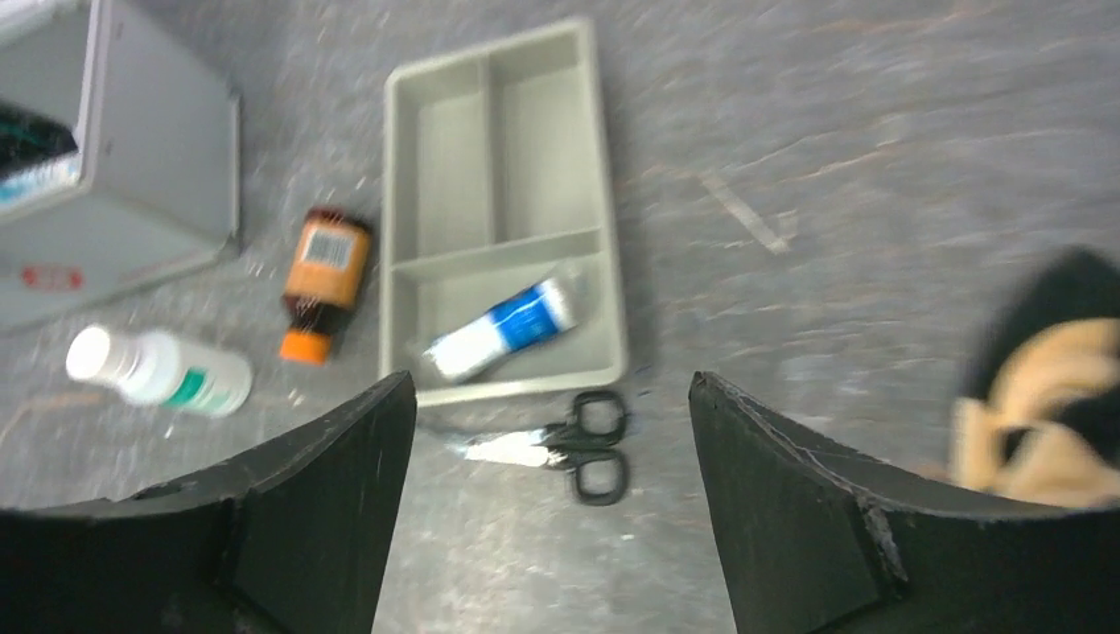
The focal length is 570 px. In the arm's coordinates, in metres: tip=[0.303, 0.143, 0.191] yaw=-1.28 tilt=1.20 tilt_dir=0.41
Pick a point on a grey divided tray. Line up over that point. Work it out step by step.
Grey divided tray: pixel (499, 205)
Going straight down, the gripper lands at: (643, 441)
Gap right in the picture ≈ -0.084 m
Gap up in the picture ≈ 0.149 m
Picture right, in the arm's axes = (cos(yaw), sin(yaw)) = (cos(-1.28), sin(-1.28)) = (0.287, -0.958)
Picture up, in the arm's axes = (-sin(yaw), cos(yaw)) = (0.958, 0.287)
Move = gap right × picture right + gap up × picture up = -0.084 × (0.287, -0.958) + 0.149 × (0.958, 0.287) = (0.119, 0.123) m
New position = tip + move = (0.303, 0.143) + (0.119, 0.123) = (0.422, 0.266) m
Distance to move = √(0.119² + 0.123²) = 0.171 m
Lined up to begin with (within 0.02 m)? 0.171 ≥ 0.02, so no
